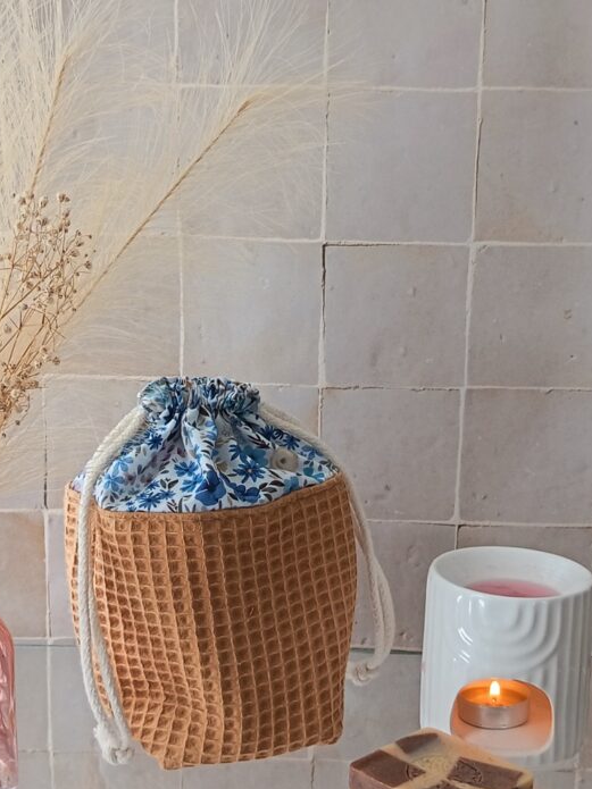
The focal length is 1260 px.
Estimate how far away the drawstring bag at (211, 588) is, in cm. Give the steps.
Opposite edges: (263, 406), (260, 759)
Real span ≈ 20.0 cm
Span in the image = √((263 − 260)² + (759 − 406)²) = 353 px
Distance from the camera = focal length × real span ÷ span in the image = 1260 × 20.0 ÷ 353 = 71.4 cm
